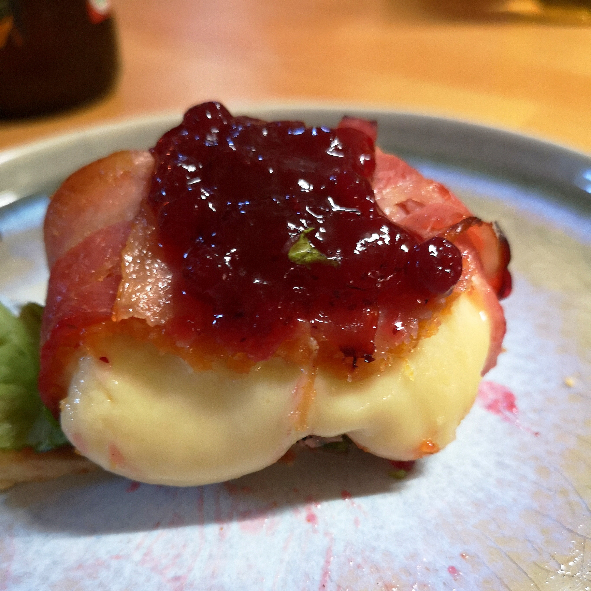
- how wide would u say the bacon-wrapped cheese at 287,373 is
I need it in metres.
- 0.077 metres.
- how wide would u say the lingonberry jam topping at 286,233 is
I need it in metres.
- 0.051 metres.
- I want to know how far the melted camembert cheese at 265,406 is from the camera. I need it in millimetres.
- 141 millimetres.
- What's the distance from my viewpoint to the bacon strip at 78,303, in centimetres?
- 14.2 centimetres.
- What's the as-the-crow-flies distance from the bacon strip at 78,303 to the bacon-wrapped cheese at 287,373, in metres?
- 0.037 metres.
